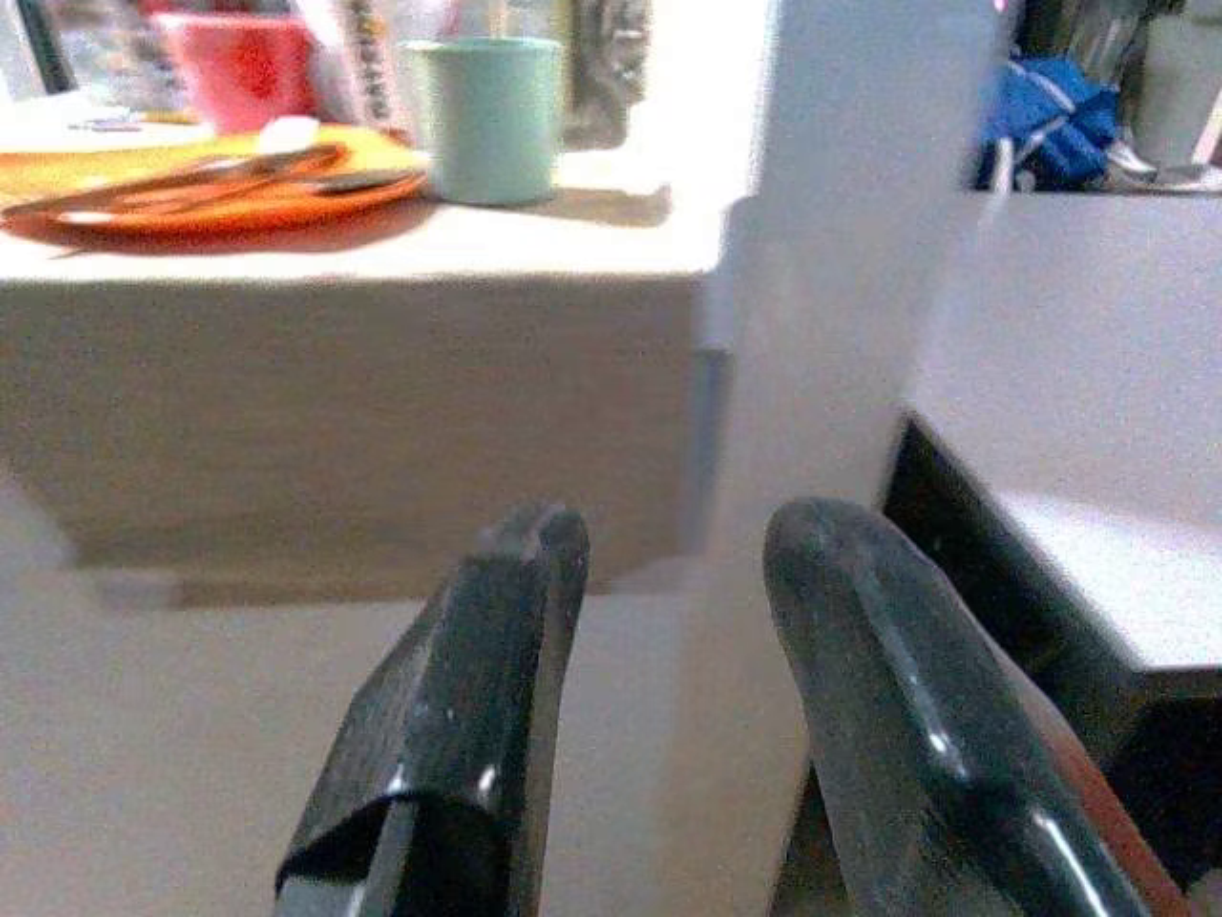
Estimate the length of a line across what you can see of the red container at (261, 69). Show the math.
Physical size ≈ 10.2 cm
Edge pixels: (177, 74), (313, 67)
Size in pixels = √((313 − 177)² + (74 − 67)²) = 136 px
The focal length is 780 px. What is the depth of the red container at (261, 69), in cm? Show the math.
Distance = focal length × physical size / size in pixels = 780 × 10.2 / 136 = 58.5 cm
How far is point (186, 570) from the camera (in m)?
0.399
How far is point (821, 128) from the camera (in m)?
0.315
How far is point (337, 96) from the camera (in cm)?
59.0
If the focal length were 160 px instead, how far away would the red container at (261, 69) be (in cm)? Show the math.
Distance = focal length × physical size / size in pixels = 160 × 10.2 / 136 = 12.0 cm
